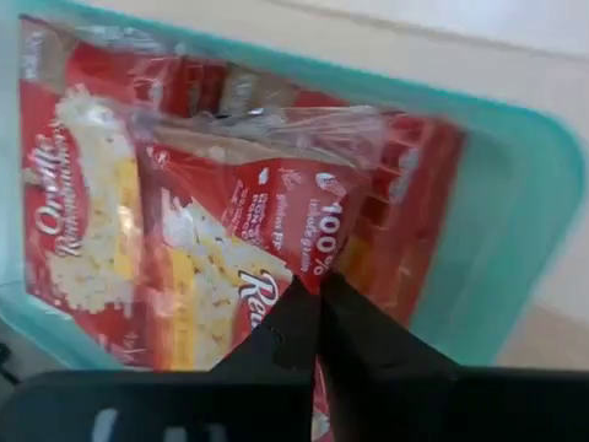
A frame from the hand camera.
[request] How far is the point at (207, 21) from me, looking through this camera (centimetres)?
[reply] 21.1 centimetres
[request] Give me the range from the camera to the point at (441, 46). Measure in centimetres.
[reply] 16.9 centimetres
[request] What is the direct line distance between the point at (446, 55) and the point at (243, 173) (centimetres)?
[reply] 11.2 centimetres
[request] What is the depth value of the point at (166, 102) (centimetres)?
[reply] 14.2 centimetres
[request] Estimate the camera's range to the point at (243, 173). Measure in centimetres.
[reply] 11.1 centimetres
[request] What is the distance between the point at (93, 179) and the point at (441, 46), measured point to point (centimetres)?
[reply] 15.2 centimetres
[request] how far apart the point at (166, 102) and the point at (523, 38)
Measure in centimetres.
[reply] 13.8 centimetres
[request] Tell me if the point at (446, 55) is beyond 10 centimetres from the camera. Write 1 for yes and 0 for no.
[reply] 1
